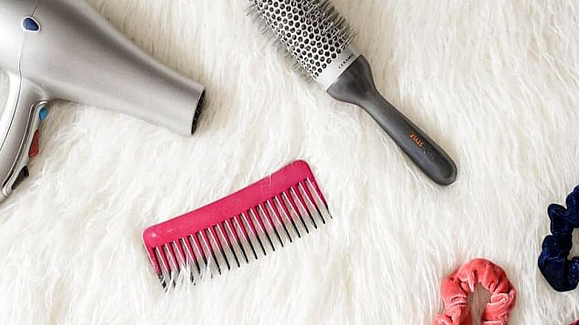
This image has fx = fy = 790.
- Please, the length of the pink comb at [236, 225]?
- It measures roughly 16.2 centimetres.
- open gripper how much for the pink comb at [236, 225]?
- The pink comb at [236, 225]: about 5.9 centimetres.
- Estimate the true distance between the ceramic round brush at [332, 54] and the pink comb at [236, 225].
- 17.2 centimetres or so.
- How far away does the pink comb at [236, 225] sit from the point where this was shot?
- Estimated at 70.0 centimetres.
